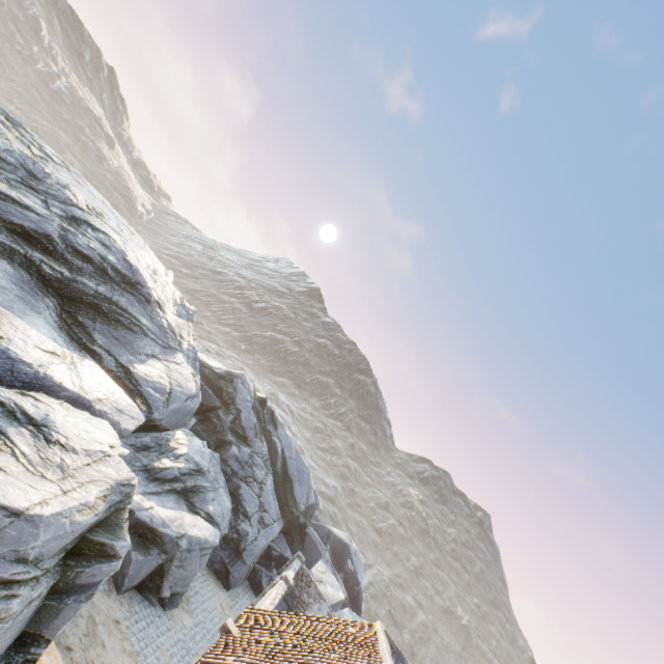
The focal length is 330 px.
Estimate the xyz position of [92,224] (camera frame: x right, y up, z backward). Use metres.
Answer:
(-10.88, 4.89, -15.11)

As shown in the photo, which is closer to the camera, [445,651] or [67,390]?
[67,390]

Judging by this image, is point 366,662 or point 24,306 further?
point 24,306

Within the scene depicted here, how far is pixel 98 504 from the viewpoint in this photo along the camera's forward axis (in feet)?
24.8

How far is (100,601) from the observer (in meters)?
10.0

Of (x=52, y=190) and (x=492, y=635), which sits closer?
(x=52, y=190)

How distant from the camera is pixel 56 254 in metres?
12.8

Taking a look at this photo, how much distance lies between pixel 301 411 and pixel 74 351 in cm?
7049

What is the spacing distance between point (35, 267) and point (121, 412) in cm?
617

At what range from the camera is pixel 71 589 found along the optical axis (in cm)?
755

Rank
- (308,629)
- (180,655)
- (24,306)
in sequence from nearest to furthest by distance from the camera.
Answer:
(308,629) < (24,306) < (180,655)

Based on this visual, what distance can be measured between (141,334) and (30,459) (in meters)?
9.36

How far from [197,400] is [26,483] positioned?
11.7 meters

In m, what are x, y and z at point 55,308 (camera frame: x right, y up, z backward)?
(-10.18, 0.86, -12.23)

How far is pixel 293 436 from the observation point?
197ft

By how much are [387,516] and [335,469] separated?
16619 millimetres

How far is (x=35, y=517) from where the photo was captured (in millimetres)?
6145

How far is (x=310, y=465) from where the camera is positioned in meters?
58.9

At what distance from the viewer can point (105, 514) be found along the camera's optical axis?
312 inches

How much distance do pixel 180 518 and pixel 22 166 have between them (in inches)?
623

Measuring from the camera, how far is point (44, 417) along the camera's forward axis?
8.10 meters

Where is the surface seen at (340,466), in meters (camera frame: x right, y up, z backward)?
(1.88, -28.63, -70.75)

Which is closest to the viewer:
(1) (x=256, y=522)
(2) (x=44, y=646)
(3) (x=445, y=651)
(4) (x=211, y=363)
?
(2) (x=44, y=646)
